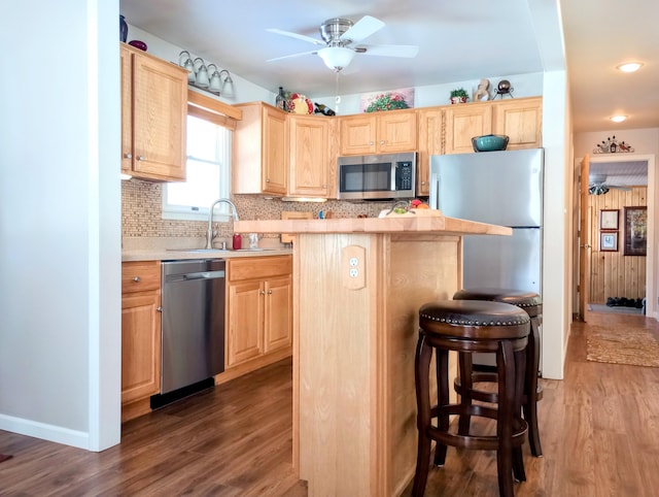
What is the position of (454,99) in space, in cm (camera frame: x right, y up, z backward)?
(107, 127, -432)

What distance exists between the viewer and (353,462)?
1.71 m

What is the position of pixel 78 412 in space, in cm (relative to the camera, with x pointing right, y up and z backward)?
(-115, -75, -231)

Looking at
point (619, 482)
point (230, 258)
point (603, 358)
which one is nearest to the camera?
point (619, 482)

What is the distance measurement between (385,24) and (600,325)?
15.3 feet

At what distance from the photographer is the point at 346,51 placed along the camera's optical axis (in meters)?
3.17

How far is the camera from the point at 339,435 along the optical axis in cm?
173

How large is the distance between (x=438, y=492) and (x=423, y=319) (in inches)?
26.6

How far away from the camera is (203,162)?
4031 millimetres

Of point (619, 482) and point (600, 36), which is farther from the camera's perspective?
point (600, 36)

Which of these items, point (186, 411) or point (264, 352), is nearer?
point (186, 411)

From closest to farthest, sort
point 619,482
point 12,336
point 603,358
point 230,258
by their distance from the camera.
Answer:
point 619,482
point 12,336
point 230,258
point 603,358

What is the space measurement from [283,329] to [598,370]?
7.92ft

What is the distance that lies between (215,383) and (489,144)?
2613mm

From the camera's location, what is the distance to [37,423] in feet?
7.95

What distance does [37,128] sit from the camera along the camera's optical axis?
7.95ft

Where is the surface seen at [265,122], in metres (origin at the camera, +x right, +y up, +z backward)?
(-0.54, 1.06, -4.27)

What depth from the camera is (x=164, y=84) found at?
3.21 meters

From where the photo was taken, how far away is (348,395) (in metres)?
1.72

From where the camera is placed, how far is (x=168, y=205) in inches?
144

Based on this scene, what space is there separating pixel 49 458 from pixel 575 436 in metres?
2.42

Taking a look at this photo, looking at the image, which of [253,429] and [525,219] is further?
[525,219]

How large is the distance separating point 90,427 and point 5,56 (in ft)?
6.08
